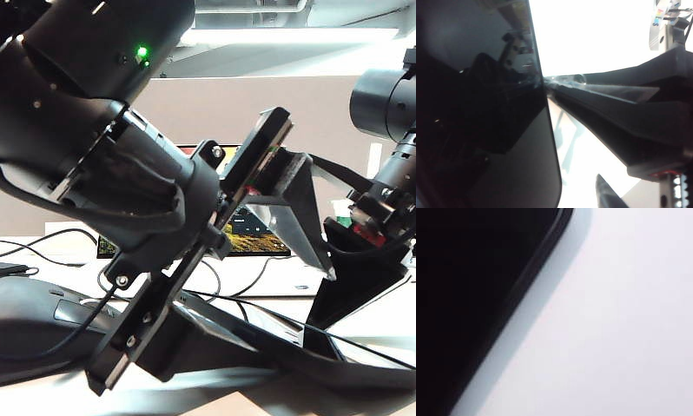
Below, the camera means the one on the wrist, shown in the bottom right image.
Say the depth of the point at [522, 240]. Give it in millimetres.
That's 106 millimetres.
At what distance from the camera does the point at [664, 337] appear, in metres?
Roughly 0.105 metres.
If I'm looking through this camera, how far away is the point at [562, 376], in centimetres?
It's 10.7 centimetres away.
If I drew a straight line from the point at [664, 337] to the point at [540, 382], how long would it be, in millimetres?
28 millimetres or so.
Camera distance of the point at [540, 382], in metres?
The point at [540, 382] sits about 0.107 metres away.
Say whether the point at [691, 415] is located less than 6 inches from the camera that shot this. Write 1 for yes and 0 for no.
1
